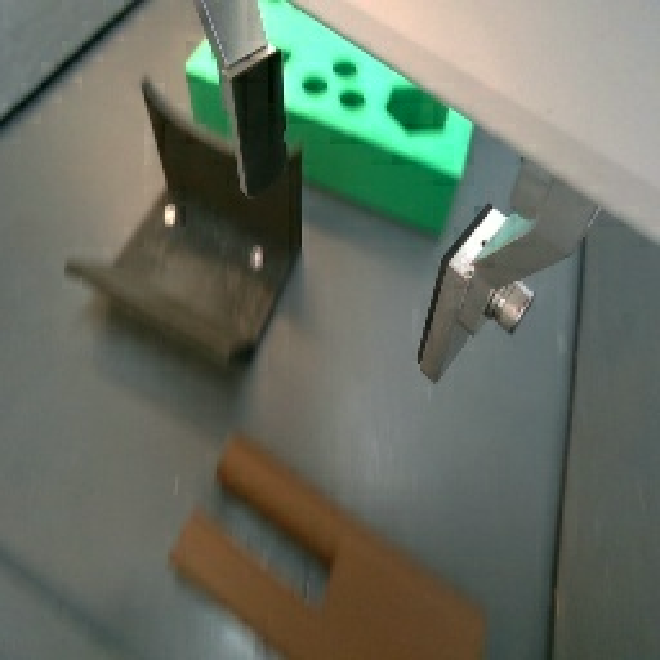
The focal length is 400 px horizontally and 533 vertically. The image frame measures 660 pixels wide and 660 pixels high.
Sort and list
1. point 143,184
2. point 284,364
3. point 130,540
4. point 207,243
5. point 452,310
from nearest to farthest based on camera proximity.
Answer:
point 452,310 < point 130,540 < point 284,364 < point 207,243 < point 143,184

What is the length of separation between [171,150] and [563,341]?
0.31 meters

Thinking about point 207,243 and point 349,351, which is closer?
point 349,351

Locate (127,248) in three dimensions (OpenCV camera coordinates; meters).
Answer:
(-0.146, -0.046, 0.301)

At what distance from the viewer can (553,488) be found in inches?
9.78

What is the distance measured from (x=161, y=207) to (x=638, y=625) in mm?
354

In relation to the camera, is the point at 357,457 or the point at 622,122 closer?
the point at 622,122

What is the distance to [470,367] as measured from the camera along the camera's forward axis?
0.922 feet

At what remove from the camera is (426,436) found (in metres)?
0.26

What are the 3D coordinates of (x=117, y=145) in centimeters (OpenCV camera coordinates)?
(-18.3, -12.3, 35.6)

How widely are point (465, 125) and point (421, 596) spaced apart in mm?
256

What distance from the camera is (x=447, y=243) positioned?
0.33 m

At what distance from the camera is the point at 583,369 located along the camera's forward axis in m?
0.27

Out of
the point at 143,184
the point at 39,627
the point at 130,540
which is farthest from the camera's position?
the point at 143,184

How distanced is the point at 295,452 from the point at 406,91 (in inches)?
9.42

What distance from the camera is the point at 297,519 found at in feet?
0.70

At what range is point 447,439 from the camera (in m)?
0.26

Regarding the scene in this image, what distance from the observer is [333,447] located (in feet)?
0.83

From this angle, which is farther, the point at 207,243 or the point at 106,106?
the point at 106,106

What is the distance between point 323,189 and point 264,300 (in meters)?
0.10

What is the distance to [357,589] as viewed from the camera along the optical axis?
0.20 m

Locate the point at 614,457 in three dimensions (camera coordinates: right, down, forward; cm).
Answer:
(16.9, 5.6, 23.1)

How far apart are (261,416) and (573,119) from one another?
0.732ft
